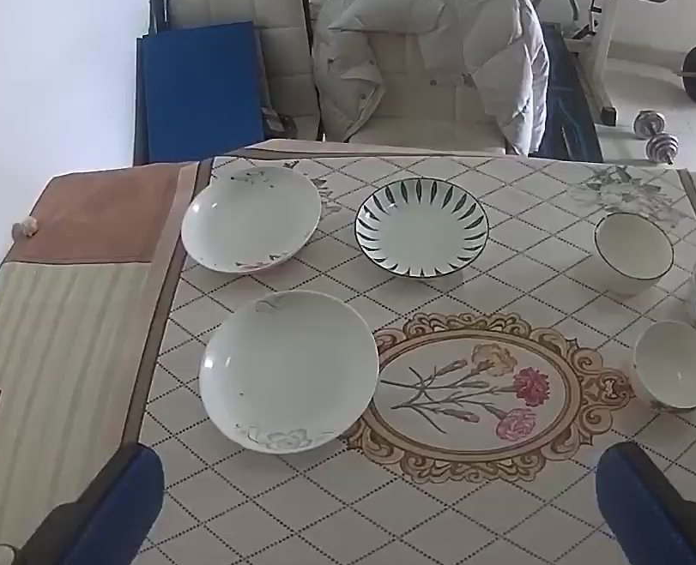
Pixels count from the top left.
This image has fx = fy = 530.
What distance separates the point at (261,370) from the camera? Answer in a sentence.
The distance from the camera to the point at (261,370) is 62.4 cm.
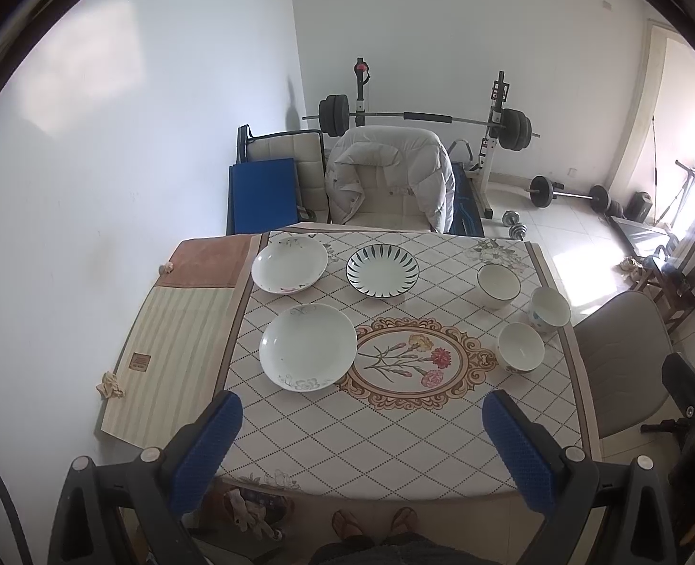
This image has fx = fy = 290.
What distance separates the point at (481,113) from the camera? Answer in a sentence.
The distance from the camera to the point at (481,113) is 192.8 cm.
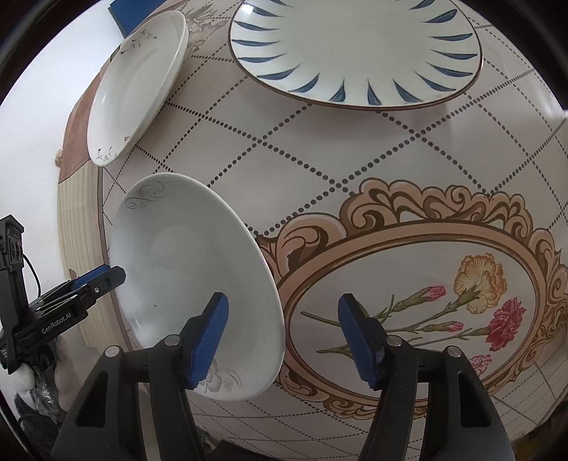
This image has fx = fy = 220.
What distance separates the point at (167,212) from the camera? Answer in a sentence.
The distance from the camera to the point at (167,212) is 18.2 cm.
